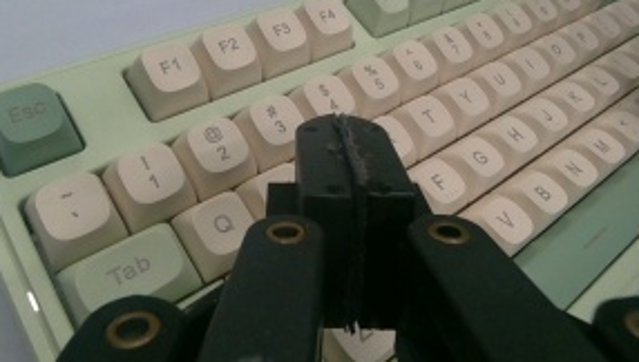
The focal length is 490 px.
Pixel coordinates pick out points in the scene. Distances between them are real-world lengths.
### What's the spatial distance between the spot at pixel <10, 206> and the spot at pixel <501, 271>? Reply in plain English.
Straight-line distance, the spot at pixel <10, 206> to the spot at pixel <501, 271>: 10.3 cm.

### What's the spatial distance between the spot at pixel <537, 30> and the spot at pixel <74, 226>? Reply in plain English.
Straight-line distance, the spot at pixel <537, 30> to the spot at pixel <74, 226>: 18.1 cm.

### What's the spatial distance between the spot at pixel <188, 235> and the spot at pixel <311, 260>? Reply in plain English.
Straight-line distance, the spot at pixel <188, 235> to the spot at pixel <311, 260>: 5.5 cm.

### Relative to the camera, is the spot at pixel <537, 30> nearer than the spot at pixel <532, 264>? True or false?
False.

